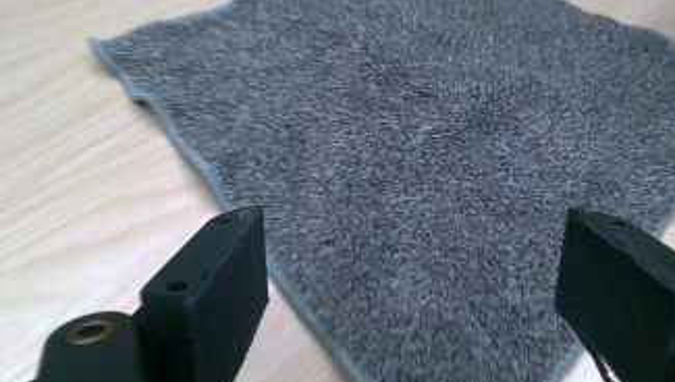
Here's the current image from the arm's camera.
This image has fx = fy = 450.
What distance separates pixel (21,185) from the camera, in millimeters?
about 199 millimeters
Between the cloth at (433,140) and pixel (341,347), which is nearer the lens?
pixel (341,347)
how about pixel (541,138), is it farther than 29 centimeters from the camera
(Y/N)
N
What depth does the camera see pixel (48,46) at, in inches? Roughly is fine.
about 10 inches
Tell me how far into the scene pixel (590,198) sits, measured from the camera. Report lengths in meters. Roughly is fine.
about 0.20 meters
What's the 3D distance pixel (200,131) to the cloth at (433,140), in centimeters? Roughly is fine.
about 11 centimeters
